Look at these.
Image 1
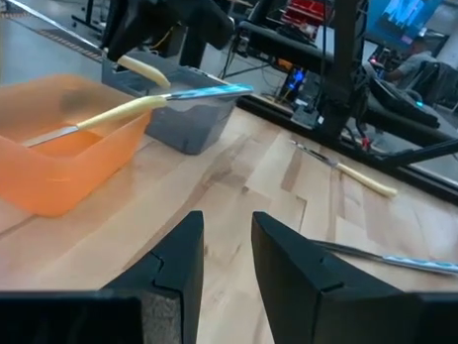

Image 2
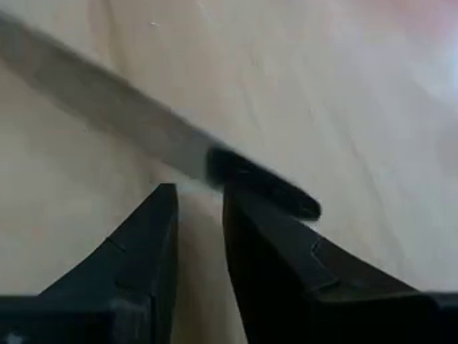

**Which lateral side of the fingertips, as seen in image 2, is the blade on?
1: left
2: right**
1

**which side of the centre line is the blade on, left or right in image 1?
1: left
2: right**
1

